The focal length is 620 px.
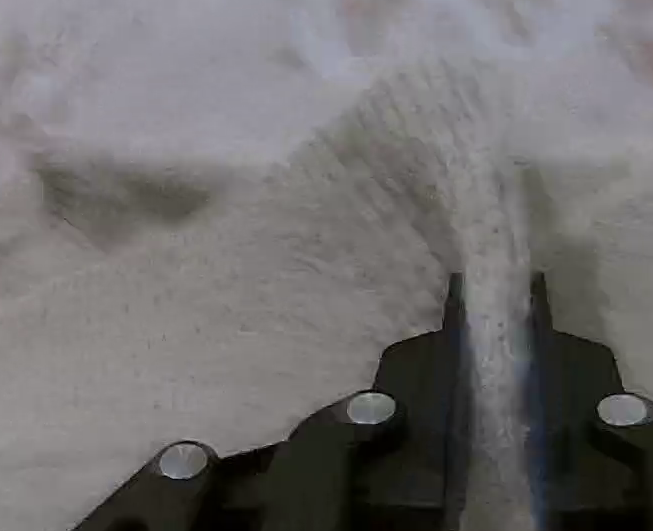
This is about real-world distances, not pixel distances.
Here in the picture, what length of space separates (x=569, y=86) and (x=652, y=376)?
7.8cm

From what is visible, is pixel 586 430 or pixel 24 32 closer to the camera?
pixel 586 430

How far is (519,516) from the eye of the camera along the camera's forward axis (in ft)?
0.39

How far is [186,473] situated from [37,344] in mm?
135

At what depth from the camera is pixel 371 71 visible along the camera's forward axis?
0.18m

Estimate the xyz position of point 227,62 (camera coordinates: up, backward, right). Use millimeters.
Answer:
(67, -202, -36)

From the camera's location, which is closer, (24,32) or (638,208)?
(638,208)

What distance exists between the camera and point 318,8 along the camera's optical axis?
0.19 meters

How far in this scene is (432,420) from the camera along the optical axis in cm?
8.6

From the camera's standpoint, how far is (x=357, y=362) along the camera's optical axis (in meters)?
0.14

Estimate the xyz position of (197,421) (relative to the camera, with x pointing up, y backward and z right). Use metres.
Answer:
(-0.041, -0.157, -0.035)

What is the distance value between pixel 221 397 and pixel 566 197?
100 mm

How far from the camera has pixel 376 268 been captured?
0.14 m

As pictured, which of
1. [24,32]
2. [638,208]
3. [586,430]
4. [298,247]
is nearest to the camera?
[586,430]

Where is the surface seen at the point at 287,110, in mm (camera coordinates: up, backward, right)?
(46, -184, -13)

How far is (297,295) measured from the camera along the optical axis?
0.500ft

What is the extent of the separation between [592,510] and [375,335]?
7.6 centimetres

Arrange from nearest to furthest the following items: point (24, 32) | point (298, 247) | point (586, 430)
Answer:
1. point (586, 430)
2. point (298, 247)
3. point (24, 32)

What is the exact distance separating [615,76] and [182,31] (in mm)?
157

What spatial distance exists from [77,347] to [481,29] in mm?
156

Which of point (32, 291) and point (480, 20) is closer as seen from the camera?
point (480, 20)

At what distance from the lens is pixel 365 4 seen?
18.6 centimetres

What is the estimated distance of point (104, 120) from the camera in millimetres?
220
